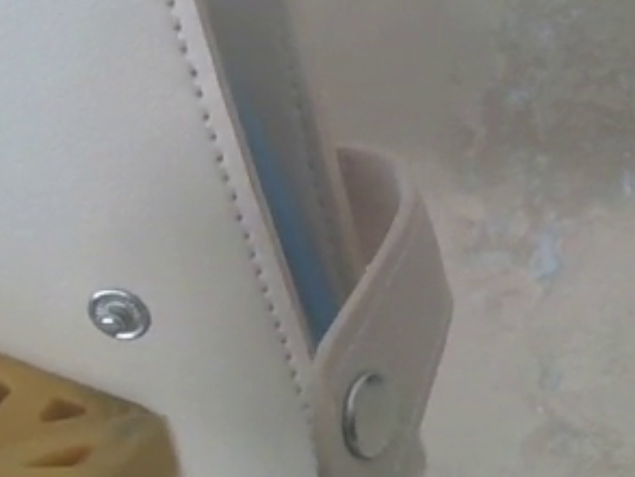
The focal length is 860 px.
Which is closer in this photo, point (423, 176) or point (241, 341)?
point (241, 341)

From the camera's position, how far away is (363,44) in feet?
1.367

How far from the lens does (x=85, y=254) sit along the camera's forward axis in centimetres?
12.4

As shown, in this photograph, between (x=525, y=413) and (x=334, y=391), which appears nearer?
(x=334, y=391)

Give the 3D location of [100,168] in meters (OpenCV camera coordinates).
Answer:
(-0.028, -0.009, 0.114)

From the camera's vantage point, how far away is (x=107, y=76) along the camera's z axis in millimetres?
107

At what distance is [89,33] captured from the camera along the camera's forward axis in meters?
0.105

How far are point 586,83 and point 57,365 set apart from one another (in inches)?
10.32

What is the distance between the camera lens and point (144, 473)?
91mm

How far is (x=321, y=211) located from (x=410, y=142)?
0.887 feet

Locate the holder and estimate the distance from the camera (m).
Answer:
(33, 176), 0.119 m

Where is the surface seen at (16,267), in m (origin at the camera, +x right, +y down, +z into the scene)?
(-0.043, 0.004, 0.130)

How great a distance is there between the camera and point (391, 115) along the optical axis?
395 millimetres

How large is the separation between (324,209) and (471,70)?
272 millimetres

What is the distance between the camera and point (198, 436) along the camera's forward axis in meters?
0.136

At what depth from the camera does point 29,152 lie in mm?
117

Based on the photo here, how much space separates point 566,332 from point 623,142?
0.077 m

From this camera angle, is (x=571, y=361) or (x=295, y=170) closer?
(x=295, y=170)
